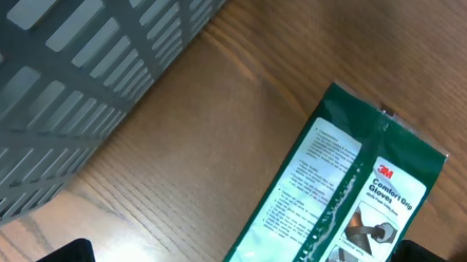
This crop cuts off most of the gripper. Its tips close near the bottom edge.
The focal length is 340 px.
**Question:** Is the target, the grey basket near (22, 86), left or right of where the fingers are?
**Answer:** From what I can see, left.

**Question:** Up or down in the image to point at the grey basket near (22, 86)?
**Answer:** Shift up, then it points at the grey basket near (22, 86).

